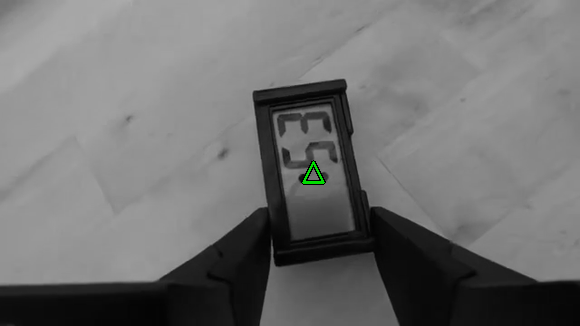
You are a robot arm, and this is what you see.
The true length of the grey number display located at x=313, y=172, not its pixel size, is 0.06 metres.
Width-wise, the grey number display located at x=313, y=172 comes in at 0.03 metres.
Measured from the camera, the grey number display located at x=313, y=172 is 0.10 metres away.
